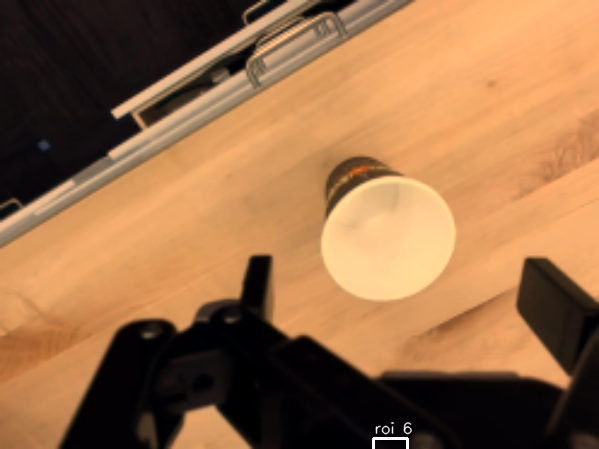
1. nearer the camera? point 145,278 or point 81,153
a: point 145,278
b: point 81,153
a
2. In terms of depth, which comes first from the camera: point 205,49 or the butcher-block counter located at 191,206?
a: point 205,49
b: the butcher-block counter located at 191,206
b
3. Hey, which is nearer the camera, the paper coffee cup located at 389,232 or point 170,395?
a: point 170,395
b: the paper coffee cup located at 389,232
a
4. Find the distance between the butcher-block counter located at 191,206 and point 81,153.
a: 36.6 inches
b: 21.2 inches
a
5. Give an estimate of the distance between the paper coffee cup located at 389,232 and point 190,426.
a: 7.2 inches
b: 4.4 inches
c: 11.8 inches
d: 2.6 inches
c
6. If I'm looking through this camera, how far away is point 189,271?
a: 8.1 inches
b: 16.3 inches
b
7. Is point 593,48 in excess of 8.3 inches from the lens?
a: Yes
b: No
a
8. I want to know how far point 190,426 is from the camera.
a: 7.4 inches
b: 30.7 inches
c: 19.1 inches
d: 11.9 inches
c
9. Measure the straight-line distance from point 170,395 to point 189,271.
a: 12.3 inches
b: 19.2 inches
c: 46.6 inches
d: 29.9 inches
a
